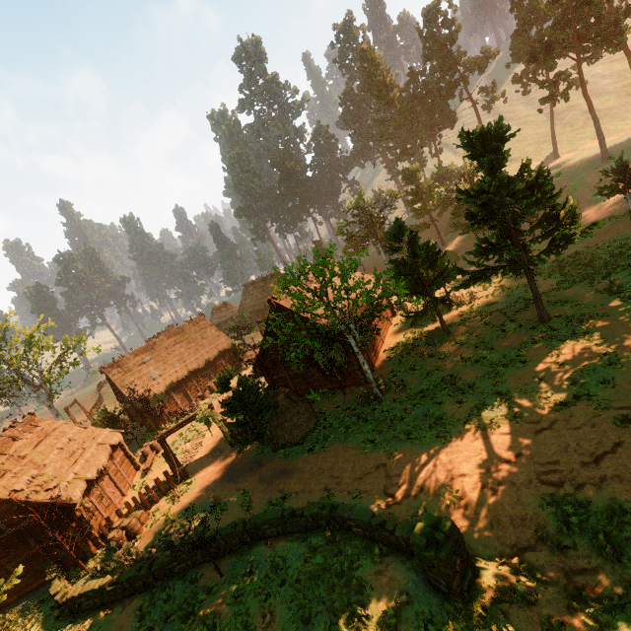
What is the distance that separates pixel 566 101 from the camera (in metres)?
36.9

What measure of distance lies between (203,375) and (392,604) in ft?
102

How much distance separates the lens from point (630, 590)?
7.75m

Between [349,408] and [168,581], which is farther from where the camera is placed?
[349,408]

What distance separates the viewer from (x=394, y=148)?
66062 mm

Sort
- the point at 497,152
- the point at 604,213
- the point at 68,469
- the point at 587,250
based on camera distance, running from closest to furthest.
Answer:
1. the point at 497,152
2. the point at 68,469
3. the point at 587,250
4. the point at 604,213

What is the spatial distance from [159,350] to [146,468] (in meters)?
15.4

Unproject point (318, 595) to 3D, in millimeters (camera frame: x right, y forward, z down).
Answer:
(118, 10805, 9572)

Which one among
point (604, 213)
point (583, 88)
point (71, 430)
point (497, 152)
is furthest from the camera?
point (583, 88)

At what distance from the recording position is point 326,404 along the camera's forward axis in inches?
859

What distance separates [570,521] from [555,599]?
2337 mm

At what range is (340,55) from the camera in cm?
6988

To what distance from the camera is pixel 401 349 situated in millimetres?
24344

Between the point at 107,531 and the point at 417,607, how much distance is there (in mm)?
17971

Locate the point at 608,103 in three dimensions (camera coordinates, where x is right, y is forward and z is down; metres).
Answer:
(50.29, 54.09, -36.43)

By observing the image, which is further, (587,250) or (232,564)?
(587,250)

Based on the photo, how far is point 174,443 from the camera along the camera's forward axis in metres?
27.1

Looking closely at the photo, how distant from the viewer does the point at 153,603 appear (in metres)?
13.1

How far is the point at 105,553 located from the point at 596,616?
21808 millimetres

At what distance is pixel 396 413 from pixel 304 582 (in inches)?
359

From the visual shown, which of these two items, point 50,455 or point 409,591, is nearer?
point 409,591

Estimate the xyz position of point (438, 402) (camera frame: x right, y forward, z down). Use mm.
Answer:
(6638, 17062, 4719)

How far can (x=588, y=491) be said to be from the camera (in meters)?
10.1
